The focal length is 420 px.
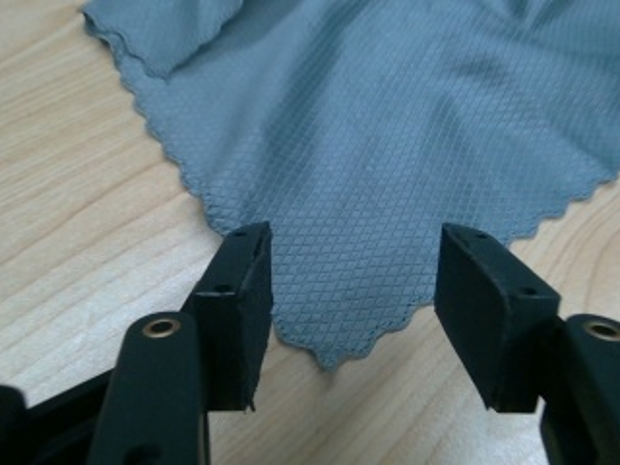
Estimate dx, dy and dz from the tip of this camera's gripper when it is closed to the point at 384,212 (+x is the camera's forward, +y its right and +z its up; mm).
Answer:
(22, 13, 13)

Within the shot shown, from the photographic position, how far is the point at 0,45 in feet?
0.55

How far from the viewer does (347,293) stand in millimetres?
123

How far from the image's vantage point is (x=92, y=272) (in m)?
0.12

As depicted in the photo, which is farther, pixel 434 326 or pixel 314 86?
pixel 314 86

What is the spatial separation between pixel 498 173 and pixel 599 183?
0.121ft

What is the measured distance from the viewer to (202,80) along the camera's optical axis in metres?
0.16

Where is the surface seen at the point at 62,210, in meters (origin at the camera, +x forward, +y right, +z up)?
(0.133, -0.078, 0.007)

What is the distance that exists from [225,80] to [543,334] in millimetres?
141

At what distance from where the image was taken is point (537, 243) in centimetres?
13.1

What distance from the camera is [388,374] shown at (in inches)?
4.38

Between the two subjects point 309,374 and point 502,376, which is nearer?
point 502,376

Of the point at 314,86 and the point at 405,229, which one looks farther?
the point at 314,86

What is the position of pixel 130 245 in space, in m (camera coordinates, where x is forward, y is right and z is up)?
(0.128, -0.055, -0.004)

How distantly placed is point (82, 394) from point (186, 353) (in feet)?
0.06

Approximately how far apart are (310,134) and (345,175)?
0.02 meters

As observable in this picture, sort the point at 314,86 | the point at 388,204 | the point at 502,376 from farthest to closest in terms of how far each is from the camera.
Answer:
the point at 314,86 > the point at 388,204 > the point at 502,376

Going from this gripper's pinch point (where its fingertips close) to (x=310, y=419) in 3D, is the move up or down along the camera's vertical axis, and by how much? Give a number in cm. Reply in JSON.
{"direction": "down", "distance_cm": 4.1}

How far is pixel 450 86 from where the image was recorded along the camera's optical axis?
16.2 centimetres

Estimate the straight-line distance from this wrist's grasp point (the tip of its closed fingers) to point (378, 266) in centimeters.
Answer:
1.8

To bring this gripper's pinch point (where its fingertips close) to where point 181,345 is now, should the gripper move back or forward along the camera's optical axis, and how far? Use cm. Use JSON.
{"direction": "back", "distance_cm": 4.9}

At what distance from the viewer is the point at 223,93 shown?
0.16 m

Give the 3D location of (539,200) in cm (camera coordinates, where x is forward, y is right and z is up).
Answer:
(13.6, 7.5, 1.0)

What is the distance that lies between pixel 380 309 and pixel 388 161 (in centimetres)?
5.1

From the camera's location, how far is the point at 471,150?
0.14 m

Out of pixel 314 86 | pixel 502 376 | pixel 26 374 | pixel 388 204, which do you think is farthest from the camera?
pixel 314 86

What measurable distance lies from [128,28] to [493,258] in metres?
0.17
